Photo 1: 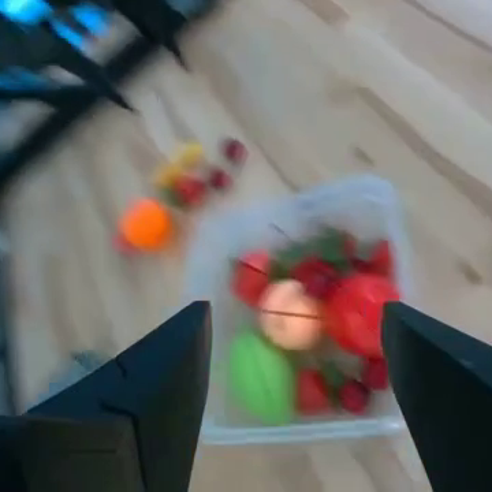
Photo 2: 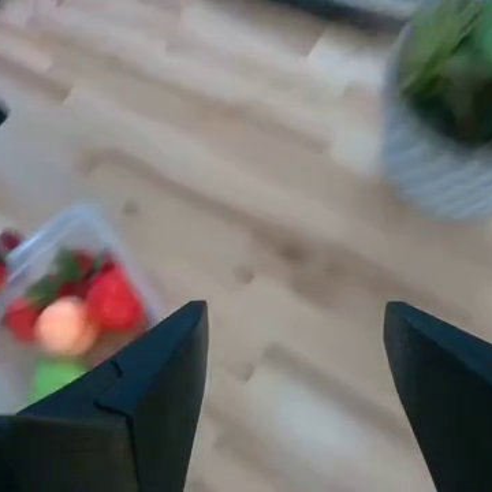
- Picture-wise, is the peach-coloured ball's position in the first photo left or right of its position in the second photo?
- Right.
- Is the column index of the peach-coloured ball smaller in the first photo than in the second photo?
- No.
